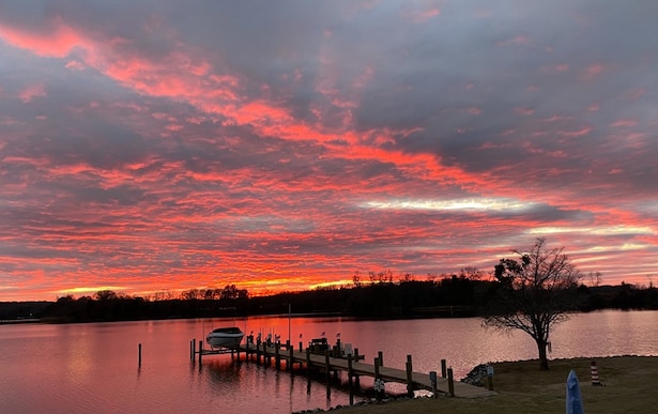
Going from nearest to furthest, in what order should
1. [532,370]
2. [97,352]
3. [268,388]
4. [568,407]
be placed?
[568,407]
[532,370]
[268,388]
[97,352]

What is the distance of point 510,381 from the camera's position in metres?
25.5

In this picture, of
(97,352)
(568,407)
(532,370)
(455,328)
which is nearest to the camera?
(568,407)

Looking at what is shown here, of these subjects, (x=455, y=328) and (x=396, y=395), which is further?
(x=455, y=328)

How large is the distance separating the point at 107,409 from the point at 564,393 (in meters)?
25.3

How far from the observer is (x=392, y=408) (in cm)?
1983

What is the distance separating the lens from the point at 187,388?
1440 inches

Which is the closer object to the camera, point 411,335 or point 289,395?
point 289,395

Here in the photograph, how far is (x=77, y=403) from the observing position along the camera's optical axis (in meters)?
32.5

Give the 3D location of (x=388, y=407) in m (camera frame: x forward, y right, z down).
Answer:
(20.36, 2.37, 7.92)

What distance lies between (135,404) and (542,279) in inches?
1012

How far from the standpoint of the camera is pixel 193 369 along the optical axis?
155 ft

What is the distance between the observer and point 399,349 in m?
54.0

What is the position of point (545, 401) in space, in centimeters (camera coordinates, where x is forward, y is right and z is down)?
(1712, 717, 647)

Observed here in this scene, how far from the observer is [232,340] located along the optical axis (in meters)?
58.5

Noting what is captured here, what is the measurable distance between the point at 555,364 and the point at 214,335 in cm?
3939

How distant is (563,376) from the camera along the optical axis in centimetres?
2596

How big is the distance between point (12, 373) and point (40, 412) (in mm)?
20775

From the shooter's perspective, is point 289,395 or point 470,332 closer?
point 289,395

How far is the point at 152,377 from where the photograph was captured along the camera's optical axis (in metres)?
42.4

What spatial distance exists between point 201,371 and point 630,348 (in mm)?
38836

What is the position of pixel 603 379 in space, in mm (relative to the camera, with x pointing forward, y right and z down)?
(23310, 12413, 7787)

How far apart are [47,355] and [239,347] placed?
2531cm
